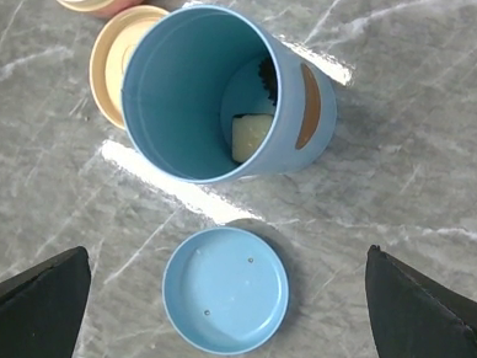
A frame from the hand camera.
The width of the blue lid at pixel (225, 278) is 4 inches.
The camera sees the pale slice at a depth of 16 inches.
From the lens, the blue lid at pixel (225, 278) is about 18 inches away.
